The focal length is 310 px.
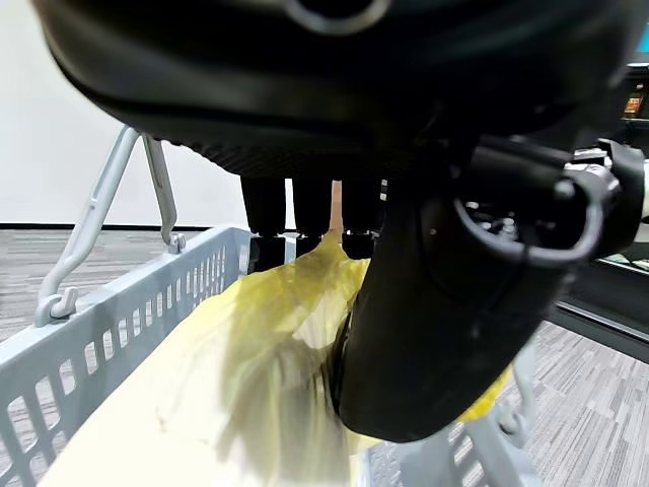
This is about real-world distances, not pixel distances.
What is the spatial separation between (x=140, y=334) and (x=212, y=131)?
268 mm

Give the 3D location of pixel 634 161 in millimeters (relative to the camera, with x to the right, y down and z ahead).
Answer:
(172, -56, 180)

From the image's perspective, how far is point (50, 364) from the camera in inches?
7.28

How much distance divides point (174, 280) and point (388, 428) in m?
0.28

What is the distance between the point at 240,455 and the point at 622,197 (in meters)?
0.23

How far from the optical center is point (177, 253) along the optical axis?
304mm

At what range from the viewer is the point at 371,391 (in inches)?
3.03

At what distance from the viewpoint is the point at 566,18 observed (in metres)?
0.04

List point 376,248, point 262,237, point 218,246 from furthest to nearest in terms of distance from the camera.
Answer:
point 218,246 → point 262,237 → point 376,248

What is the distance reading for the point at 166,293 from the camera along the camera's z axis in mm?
289

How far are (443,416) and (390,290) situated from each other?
3.5cm

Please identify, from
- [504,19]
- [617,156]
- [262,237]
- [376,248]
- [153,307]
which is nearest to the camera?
[504,19]

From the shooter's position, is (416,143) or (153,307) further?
(153,307)

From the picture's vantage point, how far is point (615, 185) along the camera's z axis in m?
0.18

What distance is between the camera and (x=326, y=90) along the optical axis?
1.86 inches

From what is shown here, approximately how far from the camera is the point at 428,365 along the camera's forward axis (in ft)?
0.22

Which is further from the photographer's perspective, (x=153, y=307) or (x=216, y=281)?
(x=216, y=281)

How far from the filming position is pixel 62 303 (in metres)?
0.20

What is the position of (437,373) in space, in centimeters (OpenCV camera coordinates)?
(2.1, 2.5, 6.6)

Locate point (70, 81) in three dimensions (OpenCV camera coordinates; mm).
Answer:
(-47, -30, 53)

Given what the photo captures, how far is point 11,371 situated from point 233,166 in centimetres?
19.3

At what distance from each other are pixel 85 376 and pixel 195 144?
0.765ft

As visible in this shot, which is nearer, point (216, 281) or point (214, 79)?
point (214, 79)
